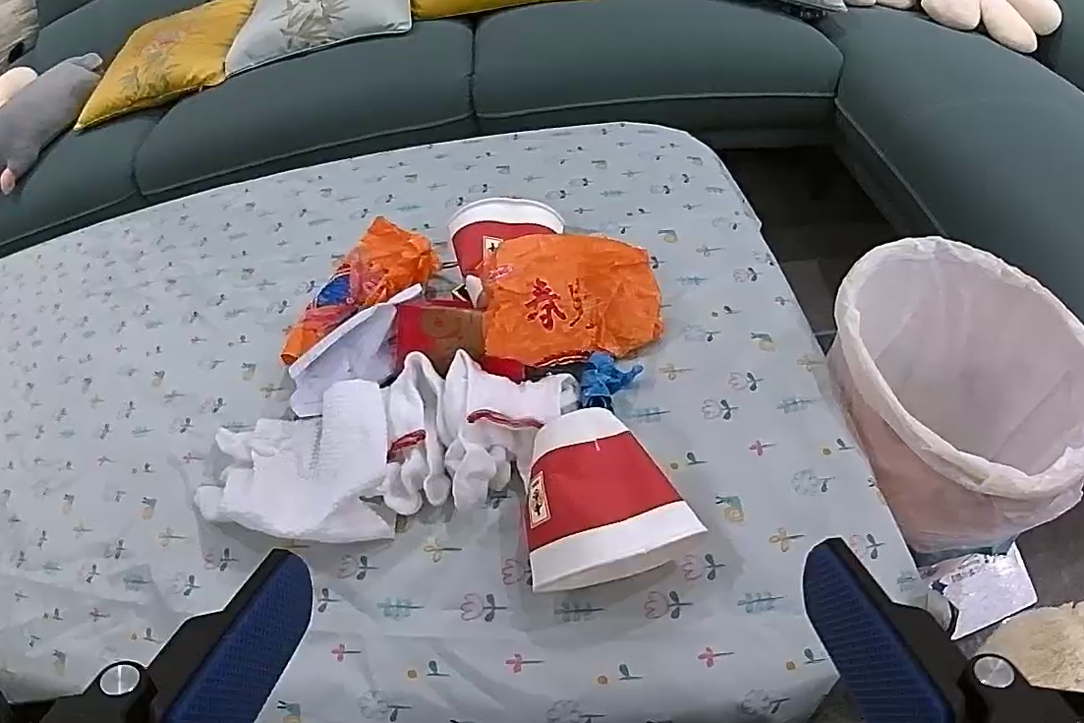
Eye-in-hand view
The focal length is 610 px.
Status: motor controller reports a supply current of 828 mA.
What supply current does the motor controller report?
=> The motor controller reports a supply current of 828 mA.
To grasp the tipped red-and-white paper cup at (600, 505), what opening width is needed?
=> 7.7cm
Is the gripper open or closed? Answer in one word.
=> Open
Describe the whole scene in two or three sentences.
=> A pile of paper cups, crumpled orange wrappers, white knitted items and other small objects sits on a table with a pale, flower-patterned cloth. A dark green sofa with cushions and soft toys curves behind it, and a lined bin stands to the right. Two dark blue gripper fingers reach in from the bottom of the view.
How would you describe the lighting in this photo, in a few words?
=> Fairly even and soft indoor light
